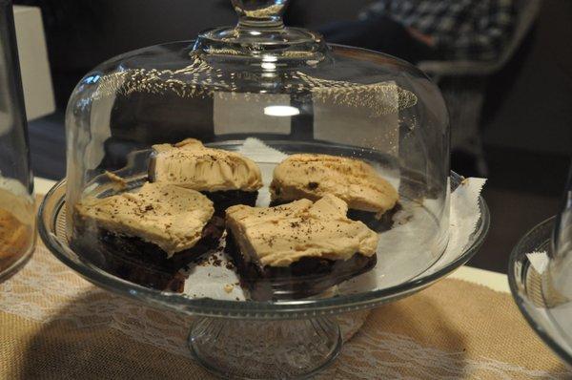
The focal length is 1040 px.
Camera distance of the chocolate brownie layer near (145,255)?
~65 centimetres
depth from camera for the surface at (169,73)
~68 centimetres
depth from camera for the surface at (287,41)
~68 centimetres
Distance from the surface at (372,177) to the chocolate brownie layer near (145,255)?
~17 centimetres
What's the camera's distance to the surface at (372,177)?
~72 centimetres
